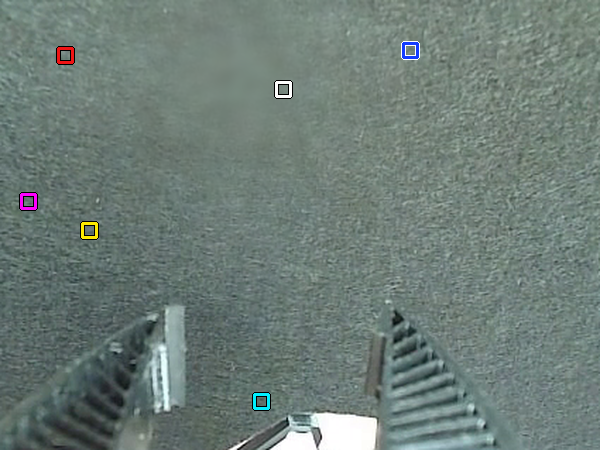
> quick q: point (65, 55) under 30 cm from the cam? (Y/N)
Y.
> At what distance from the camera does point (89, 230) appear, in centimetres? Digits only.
18.5
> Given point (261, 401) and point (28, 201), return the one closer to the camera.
point (28, 201)
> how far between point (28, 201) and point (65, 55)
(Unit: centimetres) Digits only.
4.5
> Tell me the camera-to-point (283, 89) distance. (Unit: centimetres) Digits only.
17.1
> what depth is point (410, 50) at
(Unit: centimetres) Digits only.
17.2
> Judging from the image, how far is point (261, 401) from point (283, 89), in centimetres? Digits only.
12.1
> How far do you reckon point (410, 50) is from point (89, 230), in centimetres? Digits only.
10.2
